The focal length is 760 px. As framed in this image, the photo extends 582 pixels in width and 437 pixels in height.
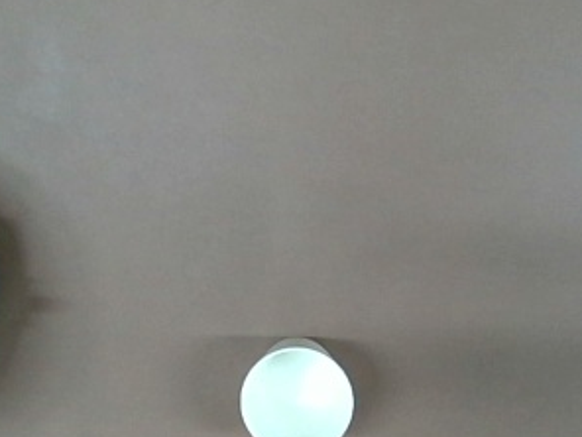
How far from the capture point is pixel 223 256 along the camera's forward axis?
595 mm

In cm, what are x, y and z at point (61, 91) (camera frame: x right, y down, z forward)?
(-17.7, -9.8, 58.9)

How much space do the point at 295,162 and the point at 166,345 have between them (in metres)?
0.177

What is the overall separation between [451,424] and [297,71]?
0.300 meters

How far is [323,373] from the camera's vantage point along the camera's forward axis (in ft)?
1.691

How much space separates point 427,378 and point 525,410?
0.268ft

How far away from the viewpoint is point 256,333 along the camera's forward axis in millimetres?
598

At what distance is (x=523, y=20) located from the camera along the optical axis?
22.96 inches

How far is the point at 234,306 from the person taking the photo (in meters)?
0.597

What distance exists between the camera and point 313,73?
0.587 m

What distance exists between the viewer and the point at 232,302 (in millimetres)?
597

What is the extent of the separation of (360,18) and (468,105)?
0.345ft

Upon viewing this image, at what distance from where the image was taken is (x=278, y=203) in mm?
593

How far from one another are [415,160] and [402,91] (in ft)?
0.175

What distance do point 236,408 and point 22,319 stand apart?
185 mm

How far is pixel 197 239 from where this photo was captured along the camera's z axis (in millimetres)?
595

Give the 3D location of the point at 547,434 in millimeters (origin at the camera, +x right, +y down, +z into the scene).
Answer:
(203, 171, 600)

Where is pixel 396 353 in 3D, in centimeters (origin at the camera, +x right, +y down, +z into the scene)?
(8.2, 10.6, 59.8)
